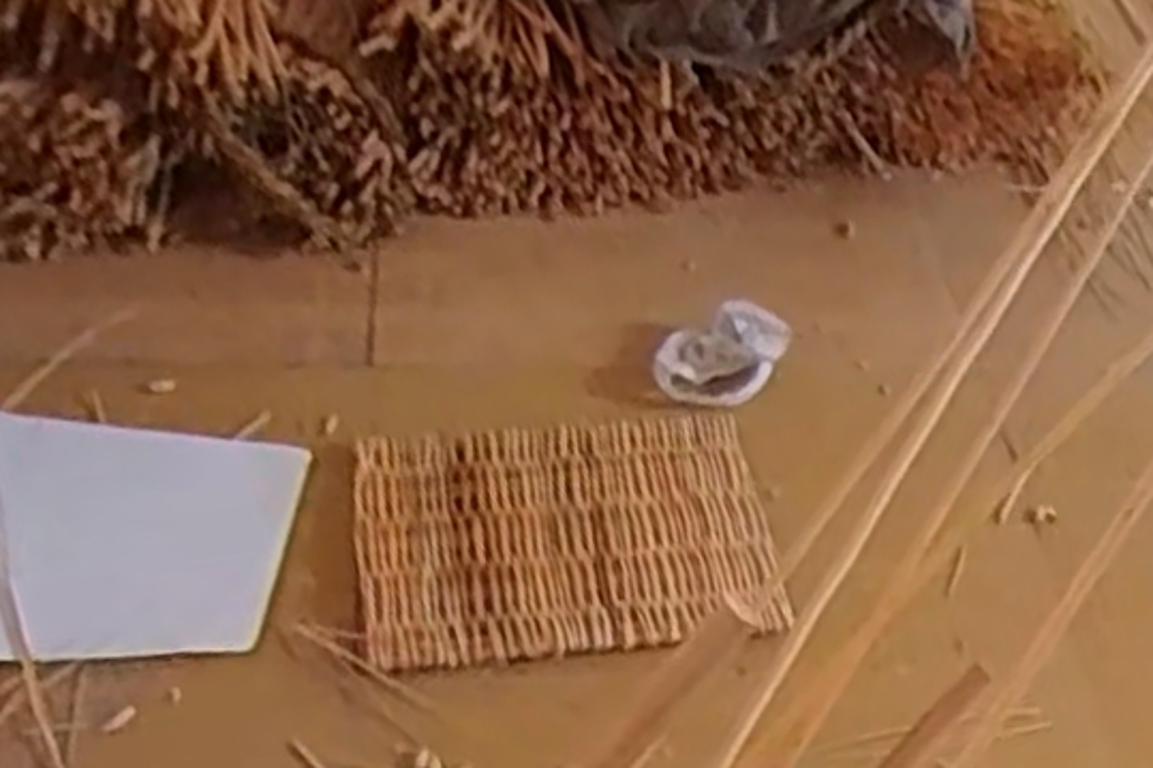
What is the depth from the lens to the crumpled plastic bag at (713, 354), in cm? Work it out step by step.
Edges: (653, 354), (786, 354)
Actual size parallel to the image plane ≈ 12.8 cm
Size in the image = 786 - 653 = 133 px
Focal length ≈ 1450 px
Depth = focal length · actual size / size in the image = 1450 · 12.8 / 133 = 139.5 cm
